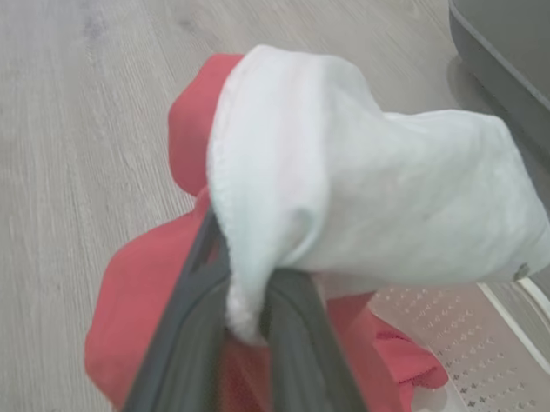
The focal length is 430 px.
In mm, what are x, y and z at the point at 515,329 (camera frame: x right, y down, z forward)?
(175, 90, 326)

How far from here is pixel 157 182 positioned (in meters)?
0.560

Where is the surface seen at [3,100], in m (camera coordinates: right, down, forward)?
(-0.431, -0.166, 0.639)

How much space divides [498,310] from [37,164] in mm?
571

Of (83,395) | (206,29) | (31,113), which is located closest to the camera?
(83,395)

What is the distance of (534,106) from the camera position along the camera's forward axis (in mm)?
479

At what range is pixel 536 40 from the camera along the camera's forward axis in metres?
0.438

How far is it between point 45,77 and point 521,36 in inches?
26.74

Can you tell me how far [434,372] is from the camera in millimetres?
402

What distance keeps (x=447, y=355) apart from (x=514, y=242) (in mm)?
349

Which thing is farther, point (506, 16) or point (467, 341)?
point (506, 16)

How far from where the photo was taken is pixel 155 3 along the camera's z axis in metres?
0.758

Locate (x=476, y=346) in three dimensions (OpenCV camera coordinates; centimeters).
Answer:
(16.7, 11.6, 37.3)

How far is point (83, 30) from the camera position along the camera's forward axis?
720 mm

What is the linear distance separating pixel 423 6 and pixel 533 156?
1.153ft

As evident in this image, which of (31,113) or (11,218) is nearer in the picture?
(11,218)

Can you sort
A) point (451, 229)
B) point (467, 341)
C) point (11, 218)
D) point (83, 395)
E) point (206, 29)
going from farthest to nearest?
point (206, 29)
point (11, 218)
point (83, 395)
point (467, 341)
point (451, 229)

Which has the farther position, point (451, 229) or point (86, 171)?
point (86, 171)

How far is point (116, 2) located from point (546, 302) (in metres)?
0.812

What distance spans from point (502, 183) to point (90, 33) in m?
0.783

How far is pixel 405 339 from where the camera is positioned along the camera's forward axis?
0.430m

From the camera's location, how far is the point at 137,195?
1.809 ft

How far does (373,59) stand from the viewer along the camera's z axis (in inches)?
26.57
